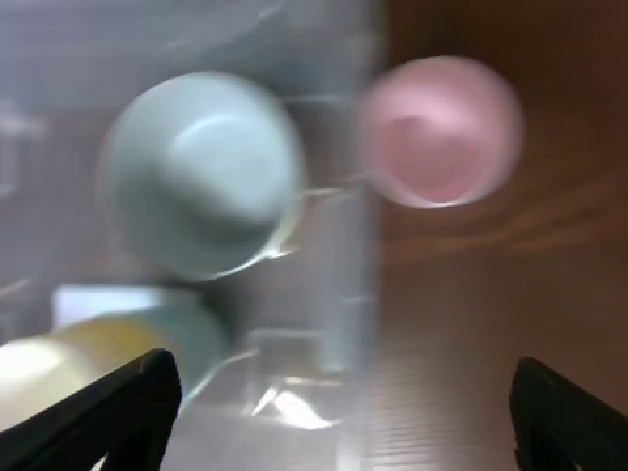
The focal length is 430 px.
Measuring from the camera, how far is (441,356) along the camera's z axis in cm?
30.0

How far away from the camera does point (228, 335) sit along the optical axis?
33.0 cm

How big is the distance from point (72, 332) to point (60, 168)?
189 millimetres

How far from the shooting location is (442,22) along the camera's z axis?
0.953 feet

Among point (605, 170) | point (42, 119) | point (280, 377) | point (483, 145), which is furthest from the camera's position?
point (42, 119)

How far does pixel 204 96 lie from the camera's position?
275 mm

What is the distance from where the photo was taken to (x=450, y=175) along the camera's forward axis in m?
0.225

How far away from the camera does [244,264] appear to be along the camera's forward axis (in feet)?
0.872

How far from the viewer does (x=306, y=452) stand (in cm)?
32.2

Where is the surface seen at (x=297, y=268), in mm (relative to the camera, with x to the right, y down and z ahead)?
(-12, 25, 317)

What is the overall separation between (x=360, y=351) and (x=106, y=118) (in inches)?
10.51

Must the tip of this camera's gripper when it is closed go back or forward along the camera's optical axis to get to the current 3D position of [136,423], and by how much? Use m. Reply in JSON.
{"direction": "back", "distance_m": 0.018}

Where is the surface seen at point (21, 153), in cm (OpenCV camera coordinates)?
(-23.8, -6.7, 35.7)

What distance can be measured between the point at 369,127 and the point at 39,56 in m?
0.290

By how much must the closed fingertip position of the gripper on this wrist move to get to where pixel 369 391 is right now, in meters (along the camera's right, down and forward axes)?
(0.036, 0.081, 0.216)

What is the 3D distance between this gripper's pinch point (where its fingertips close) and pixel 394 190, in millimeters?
150

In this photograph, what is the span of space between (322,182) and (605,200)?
0.195 metres

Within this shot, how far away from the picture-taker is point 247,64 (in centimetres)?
31.9

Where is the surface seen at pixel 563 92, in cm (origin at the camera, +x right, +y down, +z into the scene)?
(17.0, -9.8, 27.7)

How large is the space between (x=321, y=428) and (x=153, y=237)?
18.5 cm

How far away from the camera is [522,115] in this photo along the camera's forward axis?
0.927 feet

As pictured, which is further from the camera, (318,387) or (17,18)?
(17,18)

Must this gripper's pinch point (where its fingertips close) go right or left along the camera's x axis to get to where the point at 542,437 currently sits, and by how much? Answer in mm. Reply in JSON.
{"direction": "right", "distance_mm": 40}

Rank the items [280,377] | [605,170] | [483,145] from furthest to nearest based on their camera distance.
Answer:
[280,377], [605,170], [483,145]

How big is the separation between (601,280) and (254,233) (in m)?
0.241

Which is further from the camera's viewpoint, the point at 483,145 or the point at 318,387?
the point at 318,387
